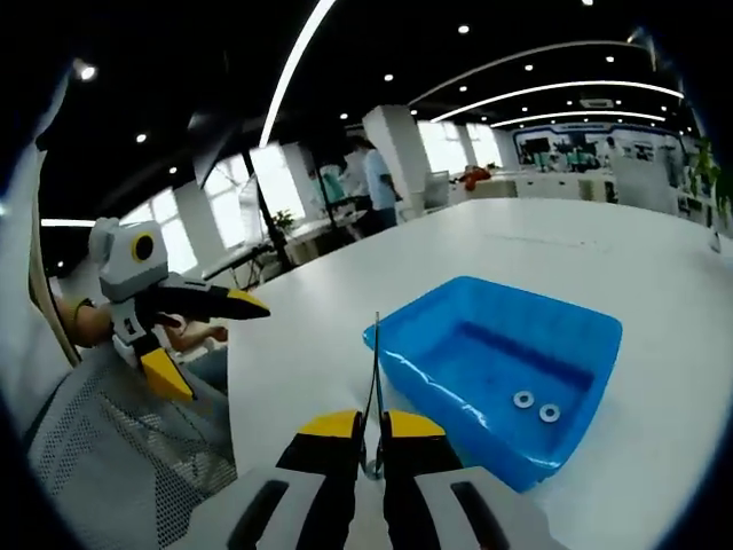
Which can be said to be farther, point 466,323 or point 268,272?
point 268,272

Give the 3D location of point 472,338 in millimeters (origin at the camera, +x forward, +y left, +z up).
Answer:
(217, -99, -43)

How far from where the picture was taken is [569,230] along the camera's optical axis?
386mm

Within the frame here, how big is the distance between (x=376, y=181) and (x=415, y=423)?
2.238 m

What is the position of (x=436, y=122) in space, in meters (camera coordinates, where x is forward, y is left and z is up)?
(4.420, -1.554, 3.968)

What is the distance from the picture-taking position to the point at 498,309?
7.68 inches

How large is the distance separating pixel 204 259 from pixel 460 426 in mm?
4431

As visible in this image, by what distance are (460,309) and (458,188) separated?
295.0 cm

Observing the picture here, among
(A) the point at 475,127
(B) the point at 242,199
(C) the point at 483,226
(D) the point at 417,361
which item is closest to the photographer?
(D) the point at 417,361

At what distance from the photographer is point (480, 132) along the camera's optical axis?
4.870 m

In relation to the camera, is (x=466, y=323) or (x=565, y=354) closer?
(x=565, y=354)

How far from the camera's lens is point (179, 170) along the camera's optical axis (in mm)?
2685

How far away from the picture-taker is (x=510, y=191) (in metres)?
2.324

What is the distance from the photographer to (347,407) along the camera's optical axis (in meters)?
0.190

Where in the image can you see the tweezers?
(378, 356)

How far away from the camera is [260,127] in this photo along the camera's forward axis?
293.4 cm

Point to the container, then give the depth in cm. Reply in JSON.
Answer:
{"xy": [504, 366], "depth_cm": 17.2}

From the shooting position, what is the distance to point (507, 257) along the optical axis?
364mm

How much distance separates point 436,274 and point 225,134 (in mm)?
761
